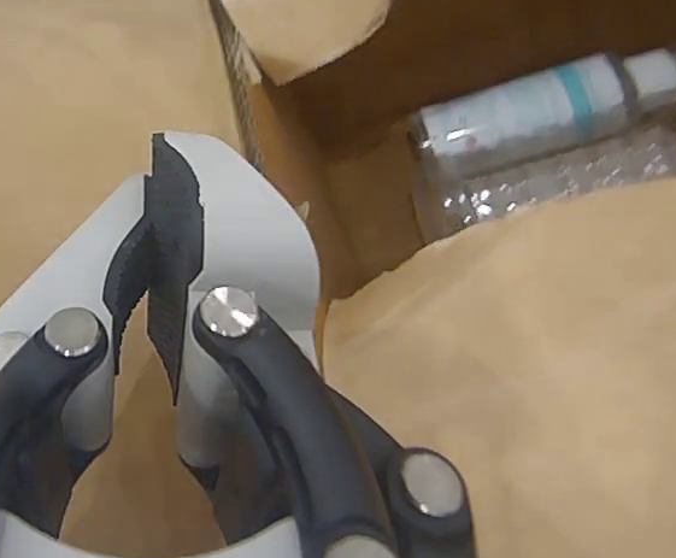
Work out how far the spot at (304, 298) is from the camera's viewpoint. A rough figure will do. 10 cm
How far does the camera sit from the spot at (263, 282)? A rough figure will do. 10 cm
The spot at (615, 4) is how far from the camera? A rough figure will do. 31 cm
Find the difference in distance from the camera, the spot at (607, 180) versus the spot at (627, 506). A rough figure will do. 15 cm
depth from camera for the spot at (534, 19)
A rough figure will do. 31 cm
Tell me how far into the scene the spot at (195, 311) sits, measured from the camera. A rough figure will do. 8 cm
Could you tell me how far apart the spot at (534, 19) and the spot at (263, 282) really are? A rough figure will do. 27 cm
